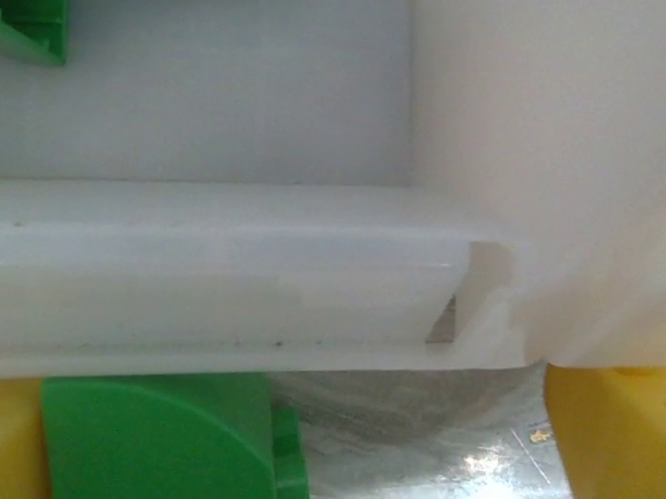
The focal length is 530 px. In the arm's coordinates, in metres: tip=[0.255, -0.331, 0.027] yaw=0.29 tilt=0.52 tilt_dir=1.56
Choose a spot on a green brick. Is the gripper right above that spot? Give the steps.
Green brick: at (158, 432)
Spot straight below the gripper: (323, 360)
Offset right in the image ~ -0.026 m
Offset up in the image ~ 0.003 m
Image right, in the arm's axes = (cos(yaw), sin(yaw)) = (cos(0.29), sin(0.29)) = (0.958, 0.286)
Image up, in the arm's axes = (-sin(yaw), cos(yaw)) = (-0.286, 0.958)
Move = offset right * image right + offset up * image up = -0.026 * (0.958, 0.286) + 0.003 * (-0.286, 0.958) = (-0.026, -0.005) m
Target = tip + move = (0.255, -0.331) + (-0.026, -0.005) = (0.229, -0.336) m
Distance to move = sqrt((-0.026)**2 + (-0.005)**2) = 0.026 m
Lined up (within 0.02 m)? 0.026 >= 0.02, so no
